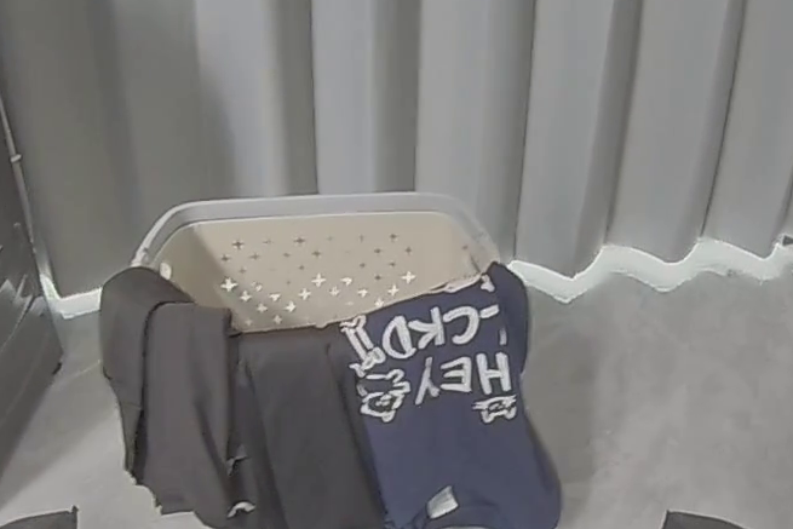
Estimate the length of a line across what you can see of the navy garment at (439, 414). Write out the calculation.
Physical size ≈ 15.0 cm
Opposite edges: (364, 429), (521, 399)
Size in the image = √((521 − 364)² + (429 − 399)²) = 160 px
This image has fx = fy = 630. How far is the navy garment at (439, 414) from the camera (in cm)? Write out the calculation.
Depth = focal length × physical size ÷ size in the image = 630 × 15.0 ÷ 160 = 59.1 cm
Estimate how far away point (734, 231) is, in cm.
124.6
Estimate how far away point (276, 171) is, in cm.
108.7
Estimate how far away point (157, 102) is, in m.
1.052
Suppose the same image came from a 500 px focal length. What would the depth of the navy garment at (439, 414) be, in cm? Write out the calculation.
Depth = focal length × physical size ÷ size in the image = 500 × 15.0 ÷ 160 = 46.9 cm
